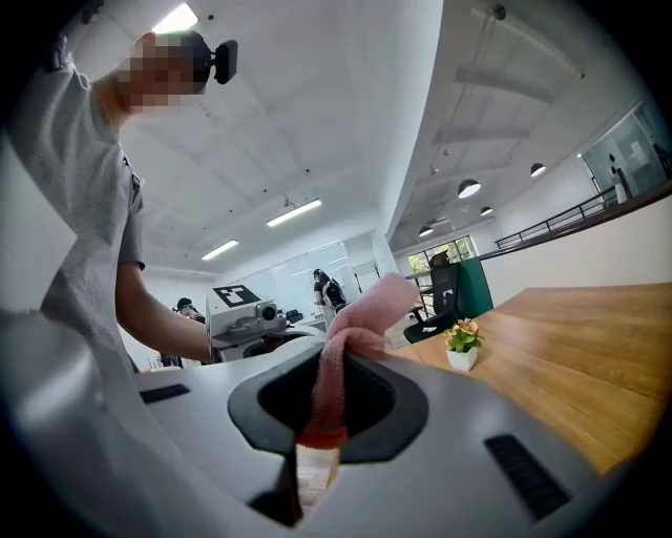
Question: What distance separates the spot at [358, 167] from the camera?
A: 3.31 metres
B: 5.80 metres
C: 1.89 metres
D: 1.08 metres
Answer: A

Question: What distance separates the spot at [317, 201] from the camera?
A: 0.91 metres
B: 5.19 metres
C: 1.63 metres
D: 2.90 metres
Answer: D

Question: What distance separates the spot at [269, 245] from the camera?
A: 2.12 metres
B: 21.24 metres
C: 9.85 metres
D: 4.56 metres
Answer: D

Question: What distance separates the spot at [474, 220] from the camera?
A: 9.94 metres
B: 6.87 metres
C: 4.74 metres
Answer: C

